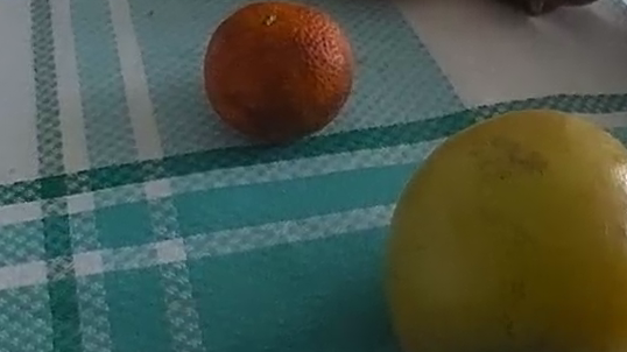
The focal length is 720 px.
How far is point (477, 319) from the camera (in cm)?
9.7
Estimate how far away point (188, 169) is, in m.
0.153
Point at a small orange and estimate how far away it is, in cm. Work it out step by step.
Position in the image: (280, 63)
Endpoints: (204, 71), (353, 71)
Size in pixels = 353 - 204 = 149 px
Physical size ≈ 3.1 cm
Depth = focal length * physical size / size in pixels = 720 * 3.1 / 149 = 15.0 cm
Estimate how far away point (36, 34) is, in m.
0.182
